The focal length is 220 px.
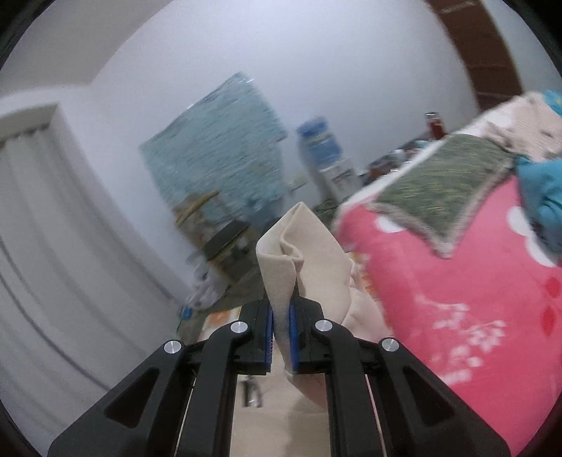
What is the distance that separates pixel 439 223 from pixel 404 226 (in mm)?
108

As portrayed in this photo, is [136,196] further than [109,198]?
Yes

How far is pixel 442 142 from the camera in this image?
1.739ft

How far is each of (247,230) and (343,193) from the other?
0.87 meters

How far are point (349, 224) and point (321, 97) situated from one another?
4.795 ft

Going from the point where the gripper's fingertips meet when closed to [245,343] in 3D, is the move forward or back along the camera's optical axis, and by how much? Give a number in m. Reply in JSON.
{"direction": "back", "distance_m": 0.056}

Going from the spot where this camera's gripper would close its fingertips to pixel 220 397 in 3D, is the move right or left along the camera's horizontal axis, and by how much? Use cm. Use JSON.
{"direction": "left", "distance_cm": 1.7}

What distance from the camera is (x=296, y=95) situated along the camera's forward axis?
155.6 cm

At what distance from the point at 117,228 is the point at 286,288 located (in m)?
1.97

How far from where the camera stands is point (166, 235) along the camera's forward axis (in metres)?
1.84

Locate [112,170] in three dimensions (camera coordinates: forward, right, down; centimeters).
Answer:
(145.7, -148.4, -54.7)

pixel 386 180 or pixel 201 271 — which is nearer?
pixel 386 180

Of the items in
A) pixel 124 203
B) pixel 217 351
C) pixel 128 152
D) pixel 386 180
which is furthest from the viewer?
pixel 128 152

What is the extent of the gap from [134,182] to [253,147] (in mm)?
1180

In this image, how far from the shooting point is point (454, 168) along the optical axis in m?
0.41

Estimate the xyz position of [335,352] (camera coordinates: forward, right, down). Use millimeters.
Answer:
(62, 19, 40)

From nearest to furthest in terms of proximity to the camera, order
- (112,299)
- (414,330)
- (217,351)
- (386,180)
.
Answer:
(217,351) < (414,330) < (386,180) < (112,299)

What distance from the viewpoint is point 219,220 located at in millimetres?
2088

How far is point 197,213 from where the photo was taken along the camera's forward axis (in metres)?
1.92

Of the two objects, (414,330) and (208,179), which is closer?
(414,330)

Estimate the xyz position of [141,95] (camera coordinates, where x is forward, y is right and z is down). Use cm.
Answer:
(146.1, -131.2, -130.8)

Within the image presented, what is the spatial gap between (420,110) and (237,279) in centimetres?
234.0

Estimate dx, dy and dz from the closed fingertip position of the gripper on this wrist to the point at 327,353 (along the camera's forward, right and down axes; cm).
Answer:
(-6.2, 1.6, 0.7)

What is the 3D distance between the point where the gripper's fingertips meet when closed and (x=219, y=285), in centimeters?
173.4

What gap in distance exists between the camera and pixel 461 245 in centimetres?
32.8

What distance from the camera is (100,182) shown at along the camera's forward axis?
1.30m

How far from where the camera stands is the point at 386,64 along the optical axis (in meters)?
1.32
